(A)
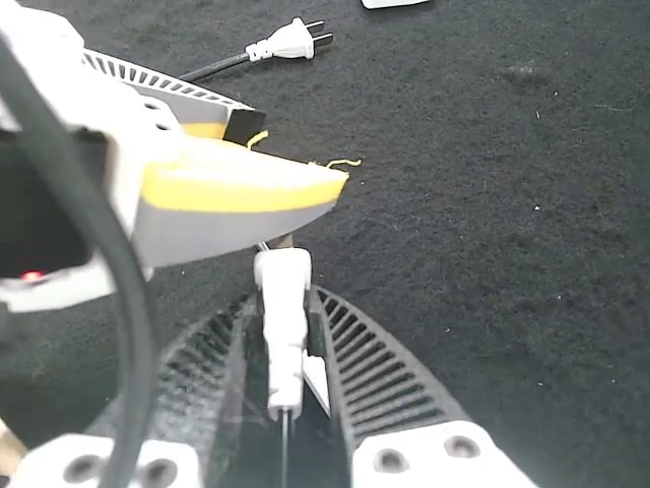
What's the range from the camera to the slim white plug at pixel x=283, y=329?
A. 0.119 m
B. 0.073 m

A. 0.119 m

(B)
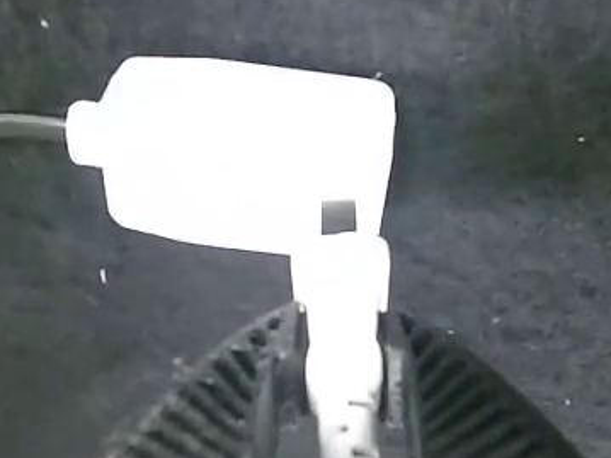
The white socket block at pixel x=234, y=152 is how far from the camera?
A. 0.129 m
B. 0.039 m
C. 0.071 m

A. 0.129 m

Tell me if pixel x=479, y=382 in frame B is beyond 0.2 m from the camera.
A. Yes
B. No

B. No

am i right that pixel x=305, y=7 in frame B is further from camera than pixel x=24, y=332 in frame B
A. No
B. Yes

A. No

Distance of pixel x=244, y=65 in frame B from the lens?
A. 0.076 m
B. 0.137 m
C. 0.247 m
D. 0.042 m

B. 0.137 m

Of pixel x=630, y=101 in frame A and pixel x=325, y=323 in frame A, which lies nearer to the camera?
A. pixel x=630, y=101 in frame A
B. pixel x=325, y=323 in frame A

B. pixel x=325, y=323 in frame A

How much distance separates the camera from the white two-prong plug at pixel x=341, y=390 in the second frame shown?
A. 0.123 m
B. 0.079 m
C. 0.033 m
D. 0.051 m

A. 0.123 m

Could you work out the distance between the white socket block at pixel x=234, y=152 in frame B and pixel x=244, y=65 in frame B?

0.018 m

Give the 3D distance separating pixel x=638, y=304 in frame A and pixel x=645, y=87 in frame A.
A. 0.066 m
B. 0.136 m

B. 0.136 m

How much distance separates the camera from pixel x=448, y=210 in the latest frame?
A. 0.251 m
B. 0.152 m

B. 0.152 m

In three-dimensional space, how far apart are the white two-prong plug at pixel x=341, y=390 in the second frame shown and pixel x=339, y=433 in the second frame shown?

0.007 m

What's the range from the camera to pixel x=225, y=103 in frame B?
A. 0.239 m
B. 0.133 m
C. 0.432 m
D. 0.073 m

B. 0.133 m

